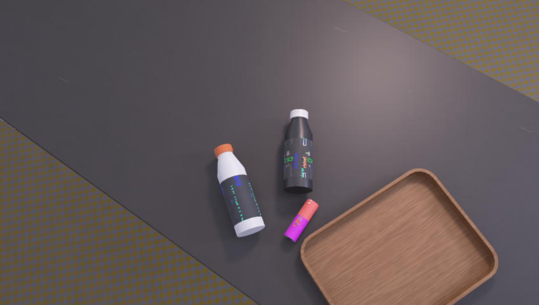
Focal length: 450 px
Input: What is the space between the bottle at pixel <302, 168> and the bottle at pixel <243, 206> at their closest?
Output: 48 millimeters
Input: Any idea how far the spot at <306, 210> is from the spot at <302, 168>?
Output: 67 millimeters
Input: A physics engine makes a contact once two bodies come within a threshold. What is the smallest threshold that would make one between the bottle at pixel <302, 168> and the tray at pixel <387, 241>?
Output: 56 millimeters
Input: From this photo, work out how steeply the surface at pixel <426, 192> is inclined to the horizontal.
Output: 0°
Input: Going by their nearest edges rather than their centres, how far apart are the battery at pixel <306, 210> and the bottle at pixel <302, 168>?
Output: 11 millimeters
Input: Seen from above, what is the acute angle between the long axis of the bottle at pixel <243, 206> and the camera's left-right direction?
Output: 70°
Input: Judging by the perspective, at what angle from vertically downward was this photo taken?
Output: 20°
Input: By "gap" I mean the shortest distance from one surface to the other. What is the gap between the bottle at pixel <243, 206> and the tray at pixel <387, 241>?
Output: 64 millimeters
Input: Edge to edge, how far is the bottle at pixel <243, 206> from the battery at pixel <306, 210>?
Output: 33 millimeters
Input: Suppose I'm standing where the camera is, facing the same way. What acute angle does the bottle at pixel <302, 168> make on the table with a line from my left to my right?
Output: 88°
